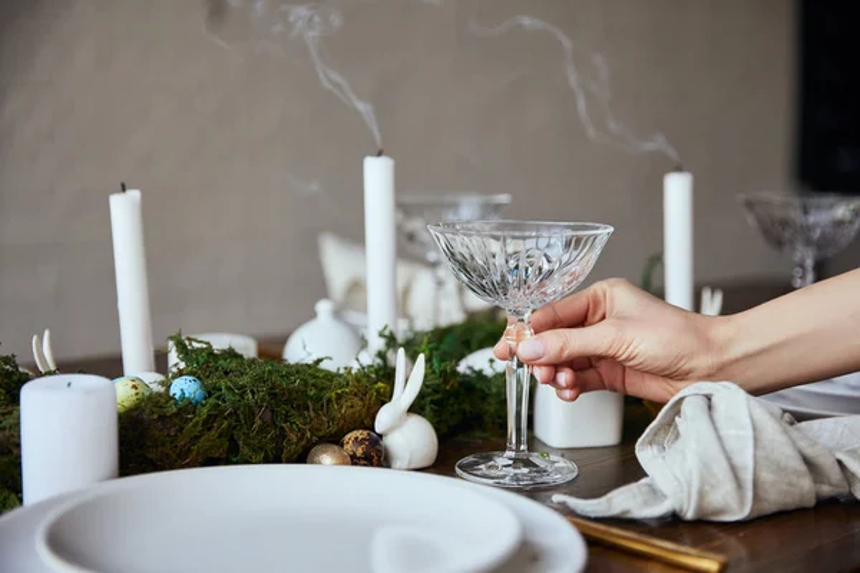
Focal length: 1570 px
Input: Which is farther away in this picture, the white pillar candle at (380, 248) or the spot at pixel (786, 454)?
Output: white pillar candle at (380, 248)
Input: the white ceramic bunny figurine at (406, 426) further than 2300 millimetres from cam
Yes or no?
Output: no
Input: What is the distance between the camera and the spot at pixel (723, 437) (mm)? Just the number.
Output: 902
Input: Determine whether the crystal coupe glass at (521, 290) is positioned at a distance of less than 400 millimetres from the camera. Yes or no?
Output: no
